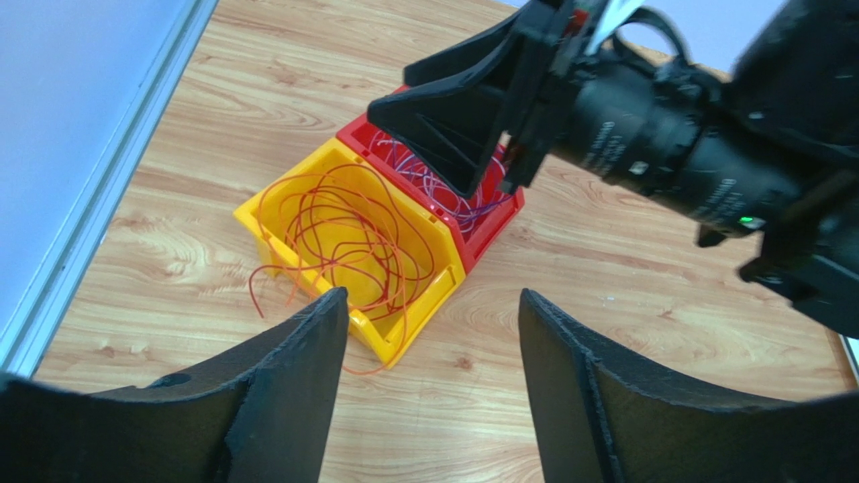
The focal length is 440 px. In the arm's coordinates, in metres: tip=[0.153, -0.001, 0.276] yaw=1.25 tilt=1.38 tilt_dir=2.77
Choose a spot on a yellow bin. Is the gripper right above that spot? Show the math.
Yellow bin: at (264, 209)
Spot straight below the gripper: (358, 409)
Gap right in the image: about -0.100 m
Gap up in the image: about 0.145 m
Image right, in the arm's axes = (cos(yaw), sin(yaw)) = (cos(1.25), sin(1.25)) = (0.315, 0.949)
Image up, in the arm's axes = (-sin(yaw), cos(yaw)) = (-0.949, 0.315)
Move = gap right * image right + gap up * image up = -0.100 * (0.315, 0.949) + 0.145 * (-0.949, 0.315) = (-0.169, -0.049) m
New position = tip + move = (0.153, -0.001) + (-0.169, -0.049) = (-0.016, -0.050) m
Length of the move = sqrt((-0.169)^2 + (-0.049)^2) = 0.176 m
Lined up (within 0.02 m)? 0.176 >= 0.02, so no
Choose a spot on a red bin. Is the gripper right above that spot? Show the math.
Red bin: at (502, 217)
Spot straight below the gripper: (358, 409)
Gap right in the image: about 0.134 m
Gap up in the image: about 0.200 m
Image right, in the arm's axes = (cos(yaw), sin(yaw)) = (cos(1.25), sin(1.25)) = (0.315, 0.949)
Image up, in the arm's axes = (-sin(yaw), cos(yaw)) = (-0.949, 0.315)
Move = gap right * image right + gap up * image up = 0.134 * (0.315, 0.949) + 0.200 * (-0.949, 0.315) = (-0.148, 0.190) m
New position = tip + move = (0.153, -0.001) + (-0.148, 0.190) = (0.005, 0.189) m
Length of the move = sqrt((-0.148)^2 + 0.190^2) = 0.241 m
Lined up (within 0.02 m)? 0.241 >= 0.02, so no
